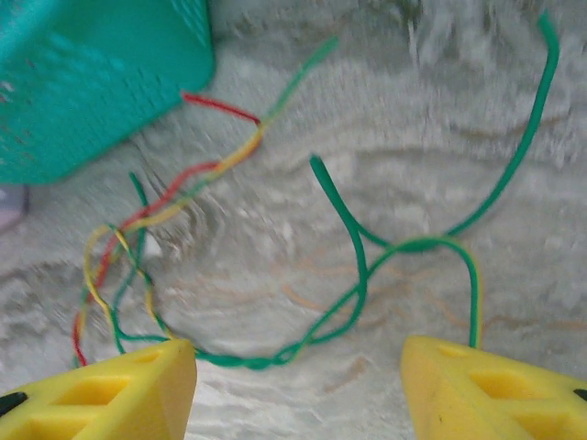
Query: Exercise: find the lateral displacement from the fingertips to the teal basket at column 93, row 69.
A: left by 3.9 inches
B: right by 3.9 inches
Result: A: left by 3.9 inches
Query: From the tips of the fingers, how far forward along the approach axis is the teal basket?
A: 2.8 inches
B: 4.6 inches
Result: B: 4.6 inches
Query: Operator here: in the gripper camera, should I jog up or down to aim at the teal basket?
A: down
B: up
Result: B: up
